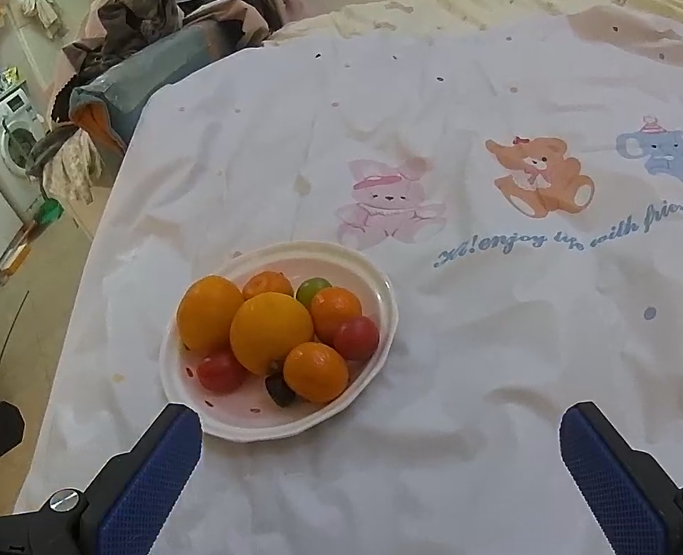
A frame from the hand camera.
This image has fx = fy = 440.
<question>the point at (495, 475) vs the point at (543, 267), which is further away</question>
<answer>The point at (543, 267).</answer>
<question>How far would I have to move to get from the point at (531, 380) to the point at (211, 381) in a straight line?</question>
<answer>Approx. 9.0 inches.</answer>
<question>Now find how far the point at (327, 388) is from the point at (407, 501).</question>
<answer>Approx. 3.6 inches.</answer>
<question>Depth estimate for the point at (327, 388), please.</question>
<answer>Approx. 11.1 inches.</answer>
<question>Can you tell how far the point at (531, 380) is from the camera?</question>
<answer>Approx. 9.9 inches.</answer>
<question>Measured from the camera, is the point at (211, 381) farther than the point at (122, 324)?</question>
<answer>No.</answer>
